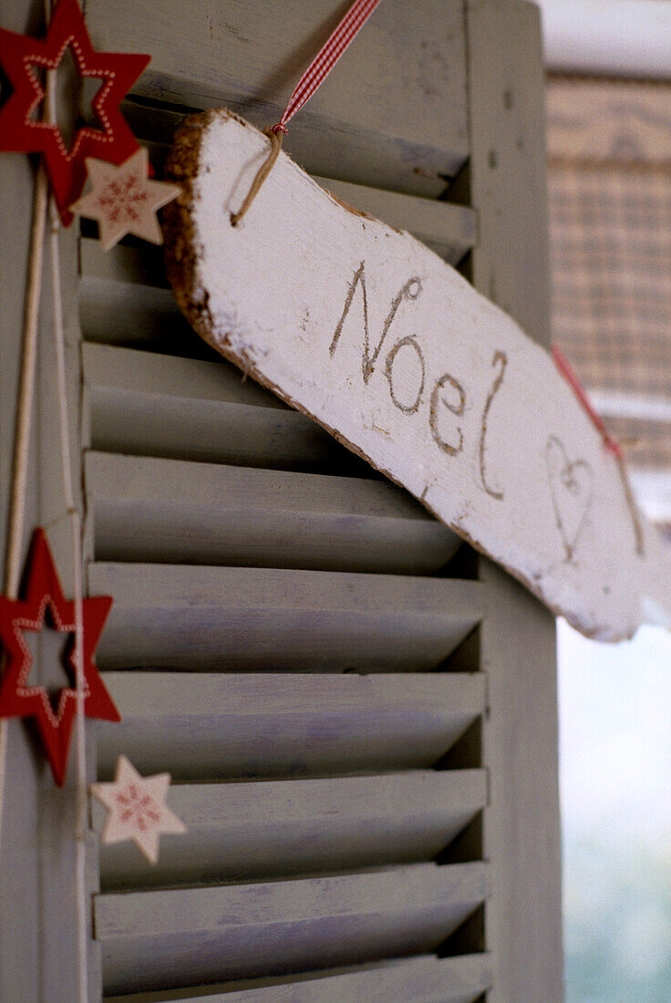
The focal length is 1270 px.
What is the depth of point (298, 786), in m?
0.519
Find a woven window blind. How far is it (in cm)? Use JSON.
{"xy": [614, 252], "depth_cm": 91.8}
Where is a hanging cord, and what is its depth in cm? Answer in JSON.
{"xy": [73, 541], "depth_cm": 48.0}
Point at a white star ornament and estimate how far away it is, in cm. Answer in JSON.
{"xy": [137, 809], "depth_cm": 46.5}
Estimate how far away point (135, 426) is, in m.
0.509
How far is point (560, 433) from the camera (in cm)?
62.7
